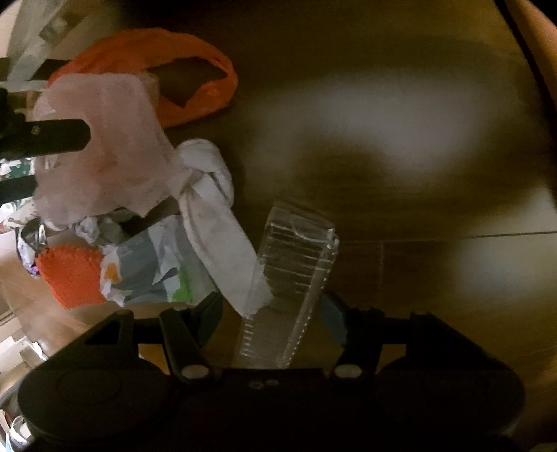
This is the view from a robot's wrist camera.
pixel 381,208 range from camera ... 16.0 centimeters.
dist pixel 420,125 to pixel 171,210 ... 20.2 centimeters.
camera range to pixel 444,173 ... 14.0 centimeters.
